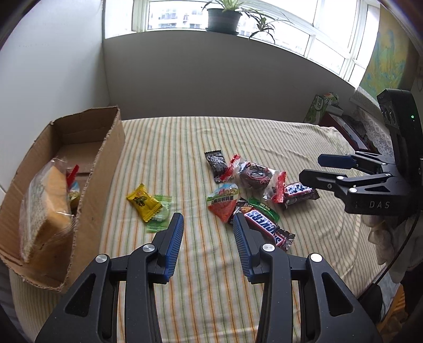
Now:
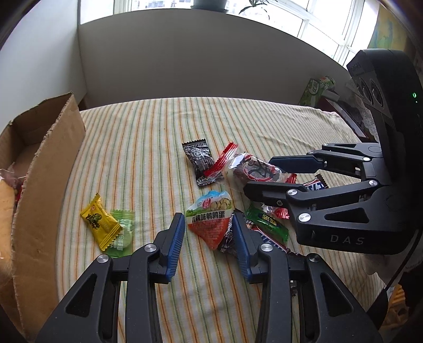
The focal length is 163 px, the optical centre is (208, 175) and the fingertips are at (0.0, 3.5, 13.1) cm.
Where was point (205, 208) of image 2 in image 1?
[221, 194]
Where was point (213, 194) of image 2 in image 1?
[226, 186]
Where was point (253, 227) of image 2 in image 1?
[253, 208]
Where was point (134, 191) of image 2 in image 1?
[169, 183]
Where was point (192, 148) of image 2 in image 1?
[211, 156]
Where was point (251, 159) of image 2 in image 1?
[251, 165]
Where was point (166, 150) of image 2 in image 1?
[192, 157]
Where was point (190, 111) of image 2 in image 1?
[209, 128]
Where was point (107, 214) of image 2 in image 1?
[151, 197]
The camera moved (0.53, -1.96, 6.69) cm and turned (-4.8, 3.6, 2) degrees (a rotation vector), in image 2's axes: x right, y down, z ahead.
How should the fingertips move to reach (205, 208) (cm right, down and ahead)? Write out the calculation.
Same point in image 1: (221, 194)
Lens distortion: small
With the camera's turn undone = (221, 194) rotated by (4.8, -3.6, -2) degrees = (211, 180)
Parallax in y = 180 - 208 = -28 px
Pixels from centre = 180 - 175 = 5 px
Depth = (focal length · move down - pixels from centre · move ahead) / parallax = (163 · (-1.96) - 5 · 6.69) / (-28) = (-319.48 - 33.45) / (-28) = -352.93 / (-28) = 12.6 cm
Right of the camera = (x - centre x) · depth / focal length = (205 - 208) · 12.6 / 163 = -0.2 cm
Down from the camera = (y - centre y) · depth / focal length = (208 - 175) · 12.6 / 163 = 2.6 cm
From the fingertips = (right, down, depth) - fingertips = (-0.2, 2.6, 12.6) - (0.0, 3.5, 13.1) = (-0.2, -0.9, -0.5) cm
Would the fingertips close on that exact spot? yes
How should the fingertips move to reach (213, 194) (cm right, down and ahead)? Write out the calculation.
Same point in image 1: (226, 186)
Lens distortion: small
With the camera's turn undone = (226, 186) rotated by (4.8, -3.6, -2) degrees = (216, 172)
Parallax in y = 172 - 194 = -22 px
Pixels from centre = 172 - 175 = -3 px
Depth = (focal length · move down - pixels from centre · move ahead) / parallax = (163 · (-1.96) - (-3) · 6.69) / (-22) = (-319.48 - (-20.07)) / (-22) = -299.41 / (-22) = 13.6 cm
Right of the camera = (x - centre x) · depth / focal length = (213 - 208) · 13.6 / 163 = 0.4 cm
Down from the camera = (y - centre y) · depth / focal length = (194 - 175) · 13.6 / 163 = 1.6 cm
From the fingertips = (right, down, depth) - fingertips = (0.4, 1.6, 13.6) - (0.0, 3.5, 13.1) = (0.4, -1.9, 0.5) cm
Would the fingertips close on that exact spot? maybe
